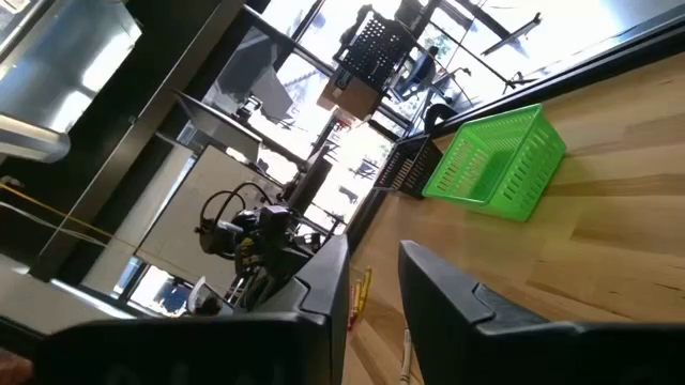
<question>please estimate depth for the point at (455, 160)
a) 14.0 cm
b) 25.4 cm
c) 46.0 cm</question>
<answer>c</answer>
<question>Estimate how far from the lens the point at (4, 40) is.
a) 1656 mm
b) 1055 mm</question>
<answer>a</answer>
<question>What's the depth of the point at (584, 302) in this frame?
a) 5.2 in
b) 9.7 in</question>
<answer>b</answer>
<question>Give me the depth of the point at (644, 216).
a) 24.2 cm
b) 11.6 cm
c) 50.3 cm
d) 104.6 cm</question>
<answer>a</answer>
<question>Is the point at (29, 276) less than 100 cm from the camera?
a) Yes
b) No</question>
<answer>b</answer>
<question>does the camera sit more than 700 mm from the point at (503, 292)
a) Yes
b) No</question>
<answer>b</answer>
